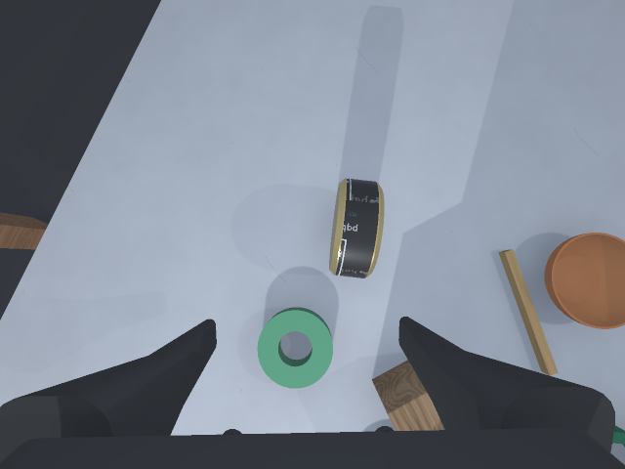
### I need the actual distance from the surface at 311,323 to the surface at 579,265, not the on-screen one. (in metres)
0.27

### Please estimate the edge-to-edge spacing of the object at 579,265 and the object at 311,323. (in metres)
0.21

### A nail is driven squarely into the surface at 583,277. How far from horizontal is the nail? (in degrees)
90

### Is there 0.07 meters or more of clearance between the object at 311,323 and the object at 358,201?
No

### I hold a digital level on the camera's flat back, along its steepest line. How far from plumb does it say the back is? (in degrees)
84

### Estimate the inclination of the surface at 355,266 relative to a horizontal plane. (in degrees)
52

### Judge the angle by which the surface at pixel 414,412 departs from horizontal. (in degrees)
0

